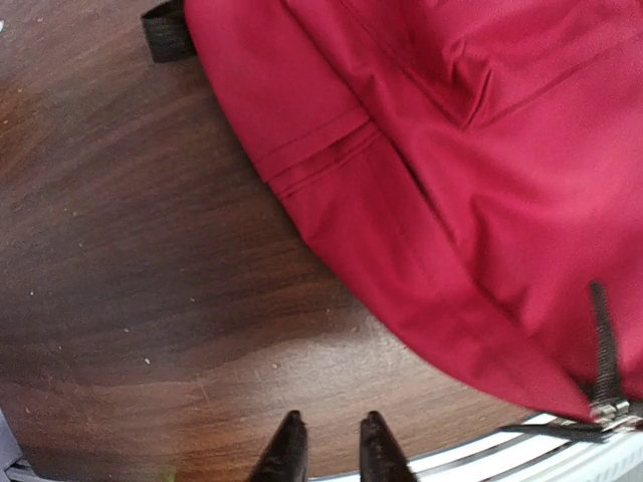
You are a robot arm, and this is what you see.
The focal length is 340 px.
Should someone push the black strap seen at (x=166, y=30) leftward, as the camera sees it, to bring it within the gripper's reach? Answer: no
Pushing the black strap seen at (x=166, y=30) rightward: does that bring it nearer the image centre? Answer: yes
